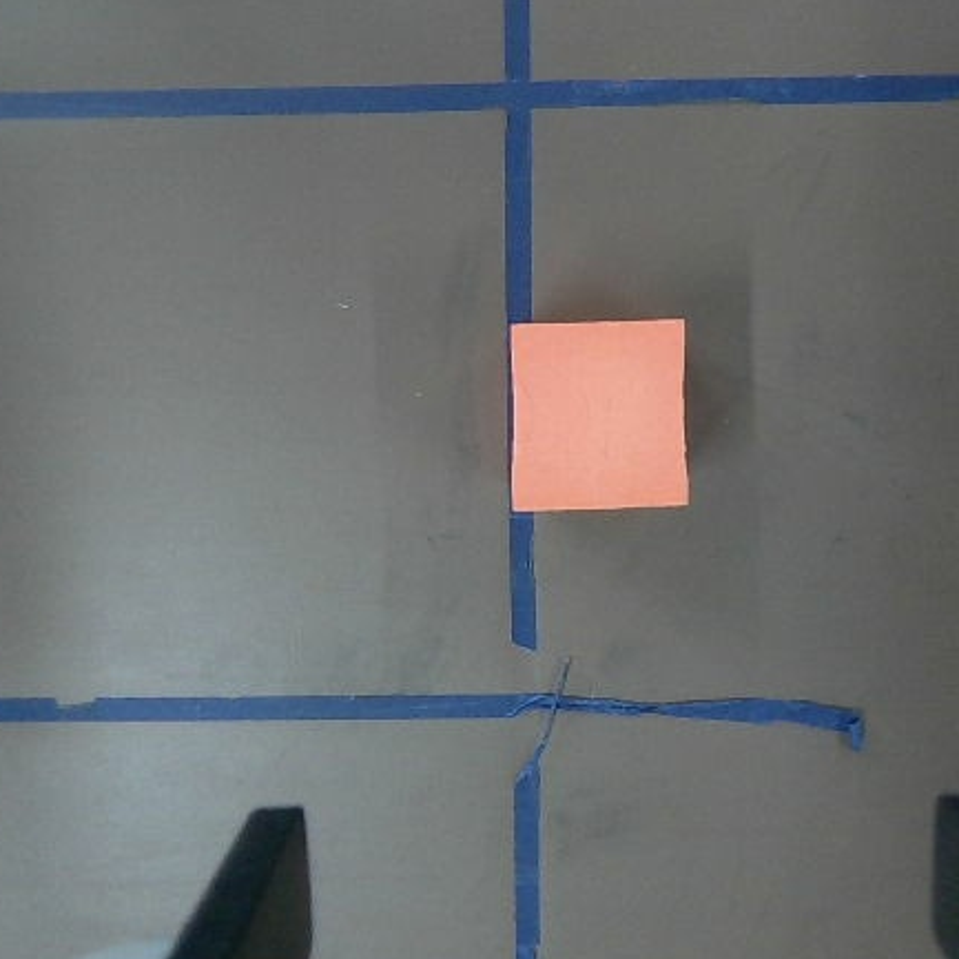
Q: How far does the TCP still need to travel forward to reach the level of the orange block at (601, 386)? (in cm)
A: 19.1 centimeters.
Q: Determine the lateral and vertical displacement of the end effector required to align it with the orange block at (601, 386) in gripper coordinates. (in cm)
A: Right 0.7 centimeters; up 6.1 centimeters.
